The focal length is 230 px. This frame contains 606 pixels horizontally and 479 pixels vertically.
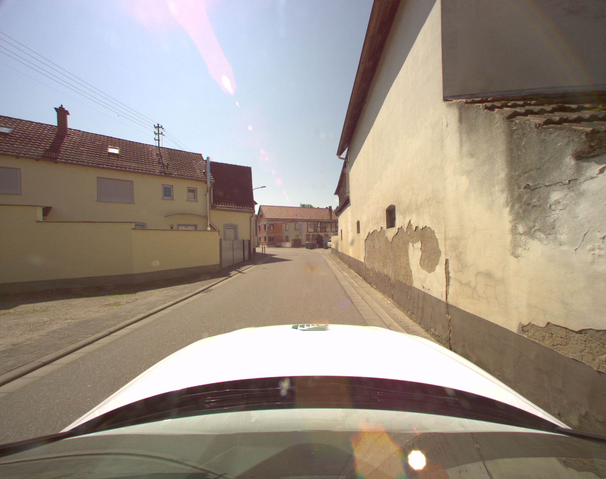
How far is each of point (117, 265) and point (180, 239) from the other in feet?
7.80

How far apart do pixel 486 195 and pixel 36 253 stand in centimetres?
1203

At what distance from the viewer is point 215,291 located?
7333 millimetres

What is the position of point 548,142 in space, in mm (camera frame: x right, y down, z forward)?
(1729, -678, 1624)

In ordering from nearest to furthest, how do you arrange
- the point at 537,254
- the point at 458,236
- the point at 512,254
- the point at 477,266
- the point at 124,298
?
the point at 537,254
the point at 512,254
the point at 477,266
the point at 458,236
the point at 124,298

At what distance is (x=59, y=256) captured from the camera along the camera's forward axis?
776 centimetres

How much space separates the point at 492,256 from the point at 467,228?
407mm

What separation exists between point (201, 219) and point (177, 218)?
5.07 ft

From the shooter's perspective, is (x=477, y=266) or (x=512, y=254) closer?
(x=512, y=254)

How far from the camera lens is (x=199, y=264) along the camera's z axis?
35.4 feet

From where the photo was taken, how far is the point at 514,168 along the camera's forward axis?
189 centimetres

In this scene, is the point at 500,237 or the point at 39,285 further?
the point at 39,285

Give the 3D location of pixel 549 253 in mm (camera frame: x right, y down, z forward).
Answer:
(1765, 107, 1653)

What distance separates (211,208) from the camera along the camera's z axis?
16388 mm

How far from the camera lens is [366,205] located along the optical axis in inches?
286

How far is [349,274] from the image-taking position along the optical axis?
934 cm

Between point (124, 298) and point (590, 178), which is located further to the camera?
point (124, 298)

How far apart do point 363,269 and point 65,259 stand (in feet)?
33.9

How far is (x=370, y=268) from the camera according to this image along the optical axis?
7046 mm

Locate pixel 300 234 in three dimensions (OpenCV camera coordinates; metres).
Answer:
(-1.42, -0.85, 46.40)

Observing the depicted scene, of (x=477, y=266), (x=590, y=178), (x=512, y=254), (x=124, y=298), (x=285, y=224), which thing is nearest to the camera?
(x=590, y=178)

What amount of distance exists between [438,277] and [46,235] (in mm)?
11548

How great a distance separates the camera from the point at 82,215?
12.6m
